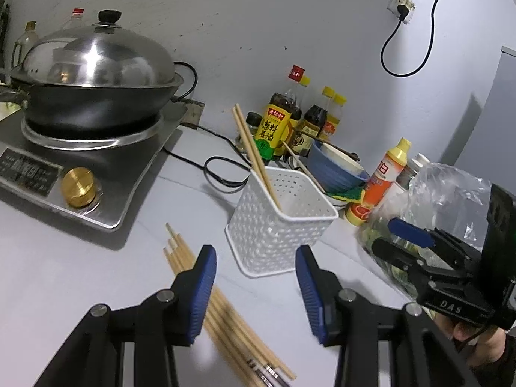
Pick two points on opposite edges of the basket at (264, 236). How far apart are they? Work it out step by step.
Physical size ≈ 16.2 cm
Edge pixels: (237, 262), (308, 177)
Apparent size = √((308 - 237)² + (262 - 177)²) = 111 px
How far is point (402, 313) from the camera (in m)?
0.064
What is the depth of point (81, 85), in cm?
18.3
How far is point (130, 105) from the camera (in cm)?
25.6
